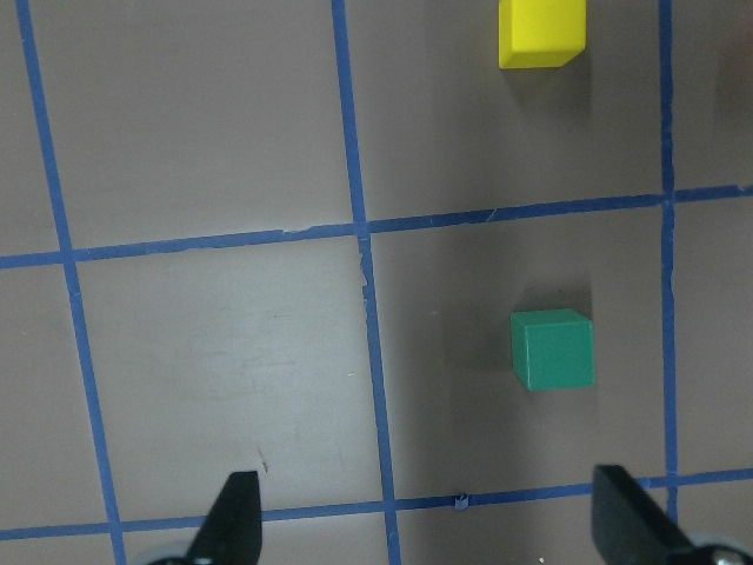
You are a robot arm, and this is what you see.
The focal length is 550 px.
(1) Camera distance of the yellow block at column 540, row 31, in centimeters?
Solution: 36.5 centimeters
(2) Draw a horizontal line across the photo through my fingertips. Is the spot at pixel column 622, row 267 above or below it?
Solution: Above
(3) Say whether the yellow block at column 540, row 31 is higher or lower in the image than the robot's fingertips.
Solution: Higher
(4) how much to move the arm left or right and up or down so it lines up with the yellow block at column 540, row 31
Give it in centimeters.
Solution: Right by 9.3 centimeters and up by 20.3 centimeters
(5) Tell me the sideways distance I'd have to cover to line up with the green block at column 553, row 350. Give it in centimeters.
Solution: Right by 11.2 centimeters
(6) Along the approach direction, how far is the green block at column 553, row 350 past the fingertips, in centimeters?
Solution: 23.7 centimeters
